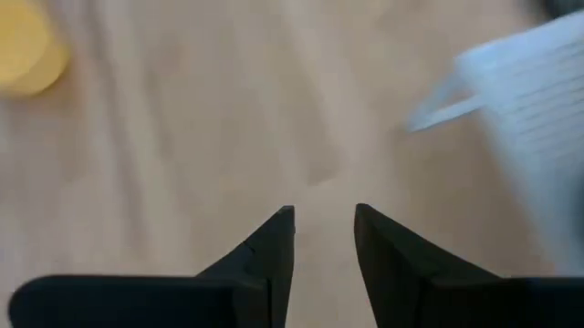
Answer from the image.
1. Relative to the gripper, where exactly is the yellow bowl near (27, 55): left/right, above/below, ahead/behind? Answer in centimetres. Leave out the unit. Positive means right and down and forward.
(-32.9, -5.7, 27.8)
